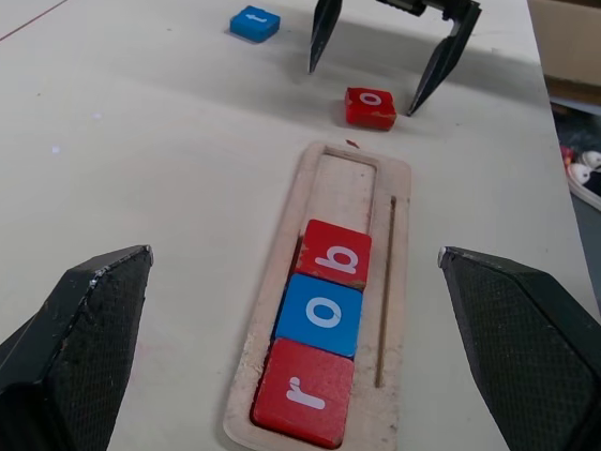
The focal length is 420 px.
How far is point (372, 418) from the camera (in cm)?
14.0
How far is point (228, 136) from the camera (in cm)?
24.6
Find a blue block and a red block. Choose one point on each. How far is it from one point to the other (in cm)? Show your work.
Blue block: pixel (320, 310), depth ≈ 16.0 cm
Red block: pixel (302, 400), depth ≈ 13.8 cm
Gap in the image plane ≈ 2.7 cm
Depth gap = 16.0 - 13.8 = 2.2 cm
Straight-line distance = sqrt(gap in the image plane^2 + depth gap^2) = sqrt(2.7^2 + 2.2^2) = 3.5 cm
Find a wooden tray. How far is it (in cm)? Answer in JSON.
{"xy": [357, 191], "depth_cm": 21.3}
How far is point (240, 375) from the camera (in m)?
0.14
